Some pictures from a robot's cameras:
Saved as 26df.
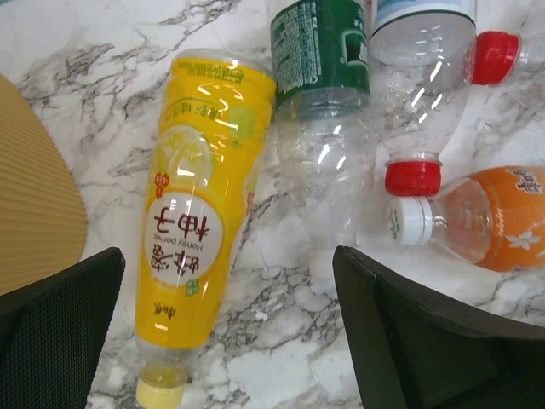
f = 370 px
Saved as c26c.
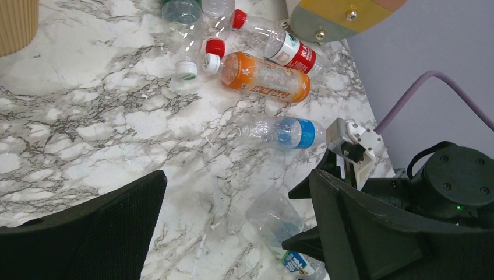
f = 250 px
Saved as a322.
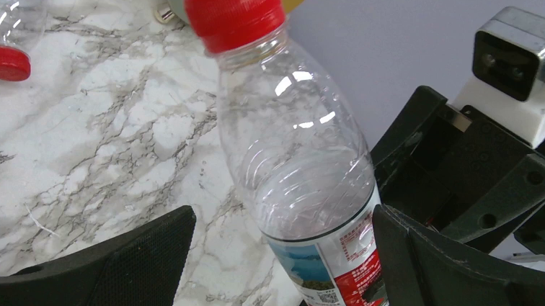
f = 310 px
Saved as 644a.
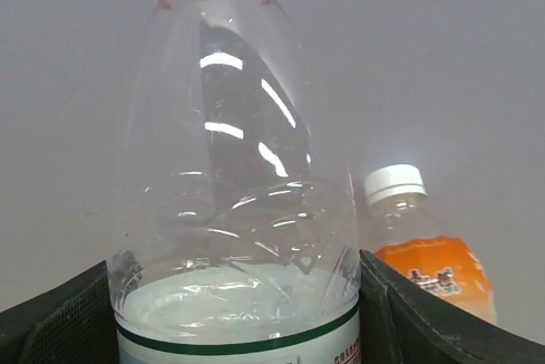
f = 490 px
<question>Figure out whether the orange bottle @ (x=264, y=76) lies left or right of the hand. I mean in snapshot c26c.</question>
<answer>right</answer>
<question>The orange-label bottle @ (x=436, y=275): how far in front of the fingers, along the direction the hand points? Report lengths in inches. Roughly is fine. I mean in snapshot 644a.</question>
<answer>1 inch</answer>
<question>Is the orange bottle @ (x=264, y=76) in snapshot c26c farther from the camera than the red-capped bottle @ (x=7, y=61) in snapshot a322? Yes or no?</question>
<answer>yes</answer>
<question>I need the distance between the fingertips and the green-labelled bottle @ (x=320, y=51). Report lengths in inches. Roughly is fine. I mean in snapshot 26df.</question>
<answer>5 inches</answer>
